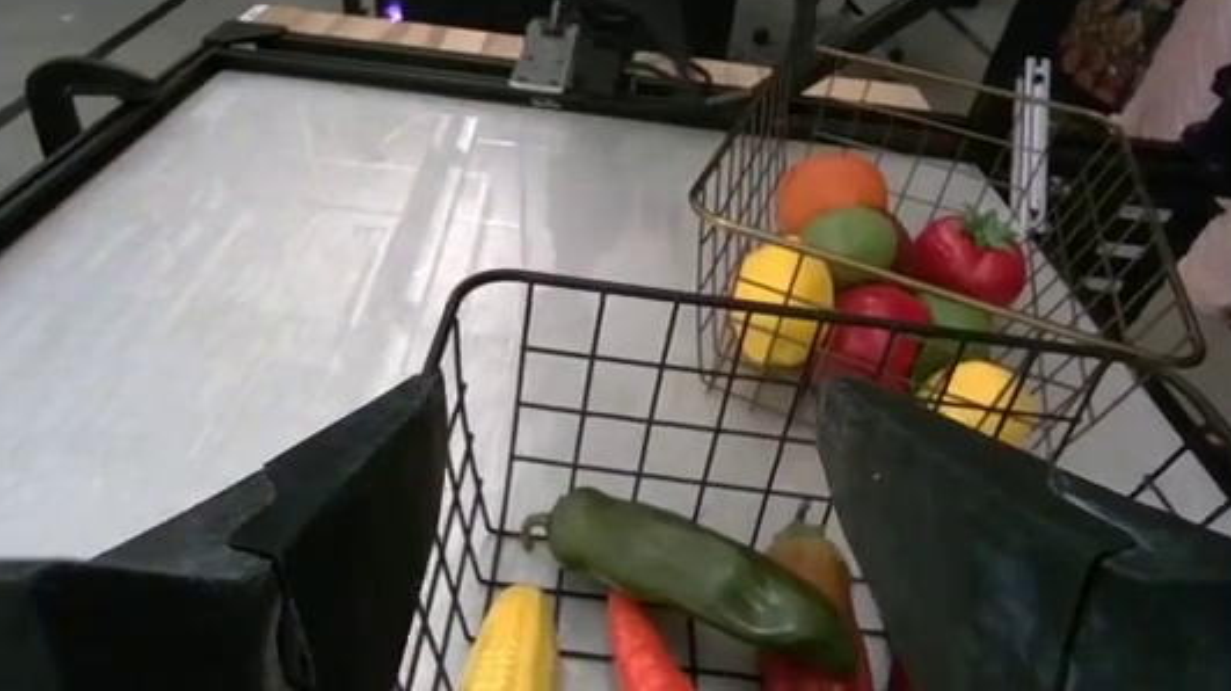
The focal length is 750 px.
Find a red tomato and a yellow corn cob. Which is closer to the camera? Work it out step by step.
Red tomato: at (965, 249), depth: about 47.3 cm
Yellow corn cob: at (513, 657), depth: about 25.5 cm
Comparison: 25.5 < 47.3
Closer to the camera: yellow corn cob
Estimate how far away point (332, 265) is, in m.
0.486
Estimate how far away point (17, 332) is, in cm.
41.0
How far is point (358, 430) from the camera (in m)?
0.085
